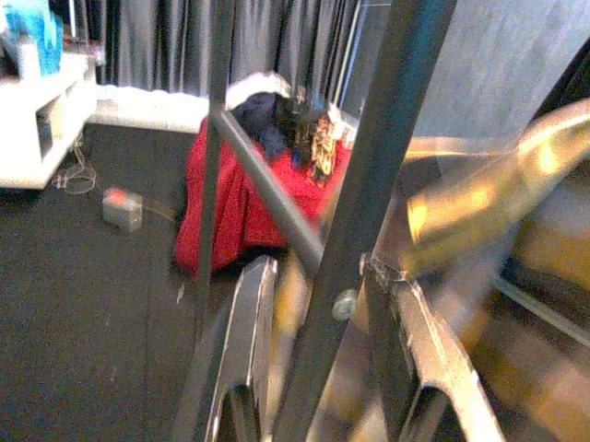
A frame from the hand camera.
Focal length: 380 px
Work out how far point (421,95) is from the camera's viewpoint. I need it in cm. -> About 15.2 cm
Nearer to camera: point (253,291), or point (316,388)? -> Point (253,291)
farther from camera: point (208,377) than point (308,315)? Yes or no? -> No
